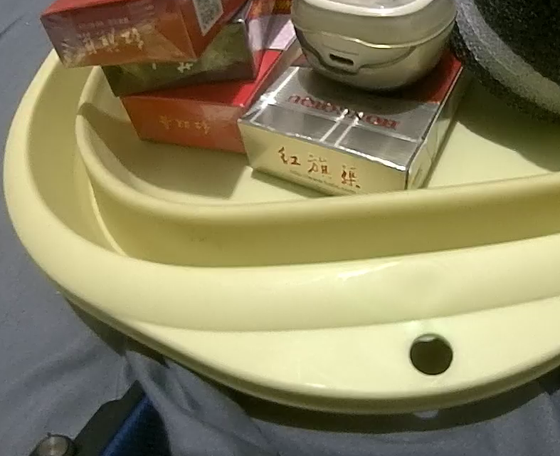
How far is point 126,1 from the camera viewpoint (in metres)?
0.098

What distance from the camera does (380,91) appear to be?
0.117 m

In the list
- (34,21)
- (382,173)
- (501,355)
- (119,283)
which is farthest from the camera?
(34,21)

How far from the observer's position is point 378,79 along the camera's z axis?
0.112 metres

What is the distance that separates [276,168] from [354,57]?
0.125 ft

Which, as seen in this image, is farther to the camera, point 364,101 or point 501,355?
point 364,101

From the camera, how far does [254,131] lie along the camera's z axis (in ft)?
0.394

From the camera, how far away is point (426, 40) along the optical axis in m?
0.103

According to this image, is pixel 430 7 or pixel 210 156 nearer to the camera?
pixel 430 7

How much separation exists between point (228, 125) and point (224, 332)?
0.070 meters

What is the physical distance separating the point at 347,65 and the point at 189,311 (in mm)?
75

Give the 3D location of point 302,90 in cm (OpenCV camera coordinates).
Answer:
(0.5, -3.9, 12.2)

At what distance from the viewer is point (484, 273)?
0.069m

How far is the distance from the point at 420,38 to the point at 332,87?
0.029m

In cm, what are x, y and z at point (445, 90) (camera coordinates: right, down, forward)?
(4.6, -4.0, 11.4)

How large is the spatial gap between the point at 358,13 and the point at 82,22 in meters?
0.076

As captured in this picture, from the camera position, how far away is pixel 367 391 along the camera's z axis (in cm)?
6.7

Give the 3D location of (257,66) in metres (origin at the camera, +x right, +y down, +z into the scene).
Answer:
(-0.008, -0.048, 0.126)

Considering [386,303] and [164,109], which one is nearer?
[386,303]

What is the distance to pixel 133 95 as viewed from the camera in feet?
0.443

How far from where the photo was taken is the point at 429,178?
0.121 m

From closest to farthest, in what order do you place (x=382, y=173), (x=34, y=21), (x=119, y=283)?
(x=119, y=283) → (x=382, y=173) → (x=34, y=21)

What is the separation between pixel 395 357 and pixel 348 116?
0.224ft
